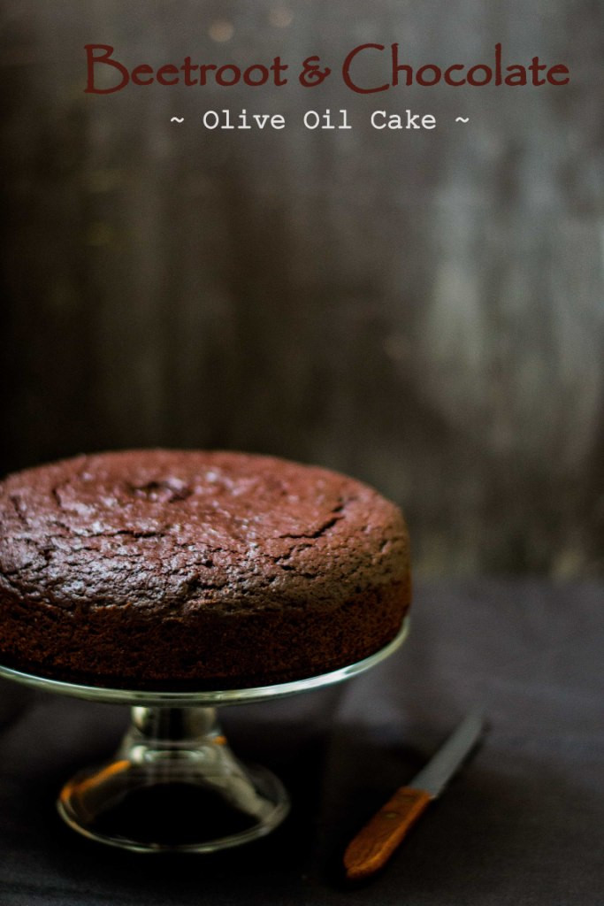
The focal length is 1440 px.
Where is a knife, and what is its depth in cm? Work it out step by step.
Location: (409, 802)
Endpoints: (346, 876), (482, 715)
Span in pixels = sqrt((482 - 346)^2 + (876 - 715)^2) = 211 px
Real span: about 10.2 cm
Depth = focal length * real span / span in pixels = 1440 * 10.2 / 211 = 69.6 cm
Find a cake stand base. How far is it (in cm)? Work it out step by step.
Location: (173, 788)
Endpoints: (61, 792), (281, 788)
Span in pixels = sqrt((281 - 61)^2 + (792 - 788)^2) = 220 px
Real span: about 10.9 cm
Depth = focal length * real span / span in pixels = 1440 * 10.9 / 220 = 71.3 cm
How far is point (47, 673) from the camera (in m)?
0.642
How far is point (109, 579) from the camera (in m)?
0.635
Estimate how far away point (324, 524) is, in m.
0.685
